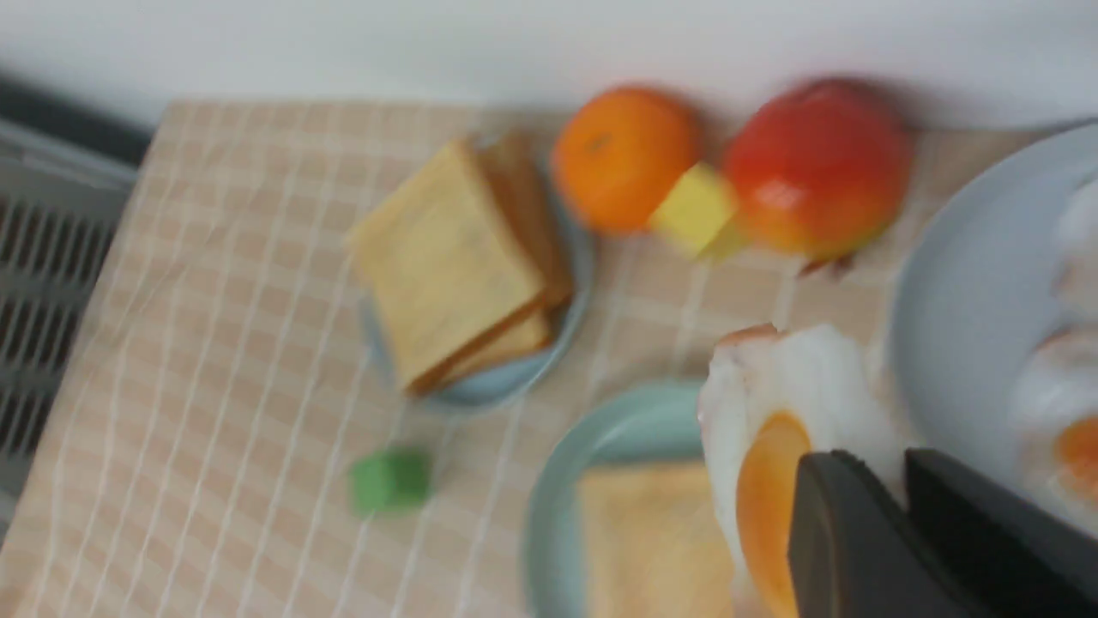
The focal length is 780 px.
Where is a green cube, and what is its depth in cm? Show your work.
Position in the image: (387, 475)
Edge pixels: (350, 486), (430, 473)
Size in the image = √((430 − 350)² + (486 − 473)²) = 81 px
Real size ≈ 5.0 cm
Distance = focal length × real size / size in the image = 780 × 5.0 / 81 = 48.1 cm
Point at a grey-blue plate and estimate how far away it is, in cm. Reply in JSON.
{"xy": [978, 310], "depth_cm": 33.5}
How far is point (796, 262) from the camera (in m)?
0.388
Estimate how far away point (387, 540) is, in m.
0.511
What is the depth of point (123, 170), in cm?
102.6
